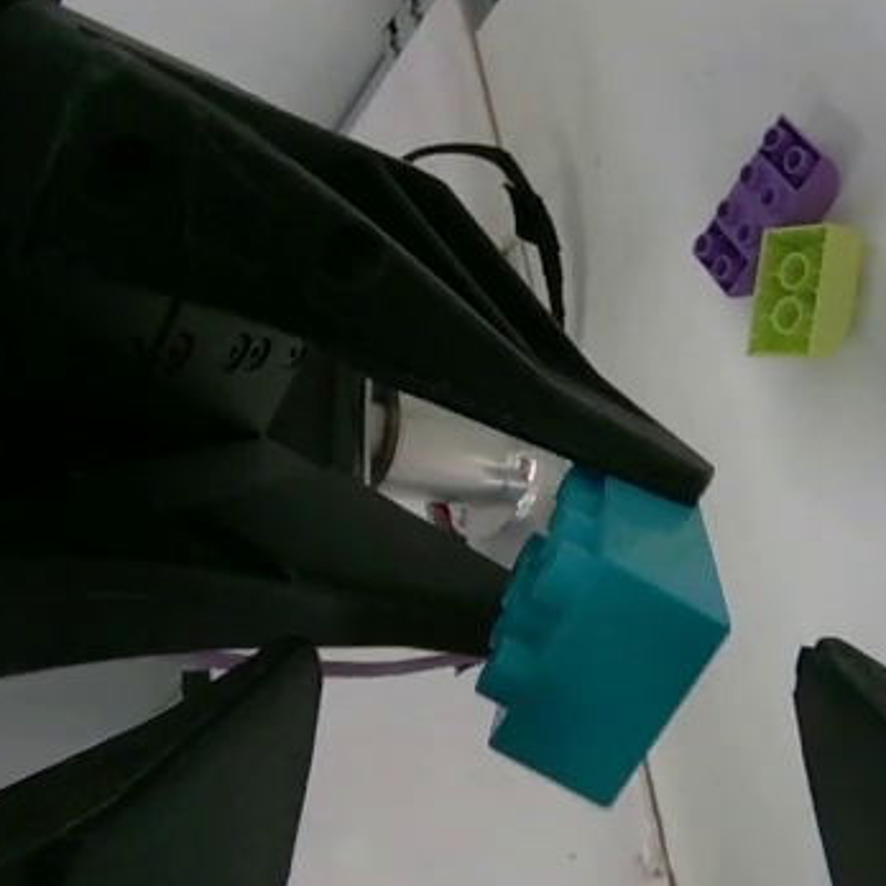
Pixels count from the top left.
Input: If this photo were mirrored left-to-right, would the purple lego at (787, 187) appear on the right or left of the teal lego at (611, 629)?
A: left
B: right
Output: A: left
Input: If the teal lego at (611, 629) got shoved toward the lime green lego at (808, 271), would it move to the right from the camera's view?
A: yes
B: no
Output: A: yes
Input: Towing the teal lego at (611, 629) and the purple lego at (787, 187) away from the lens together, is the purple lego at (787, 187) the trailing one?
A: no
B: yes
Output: A: no
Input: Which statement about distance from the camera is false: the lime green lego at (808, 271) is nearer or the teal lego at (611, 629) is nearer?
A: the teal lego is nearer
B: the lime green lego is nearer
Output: B: the lime green lego is nearer
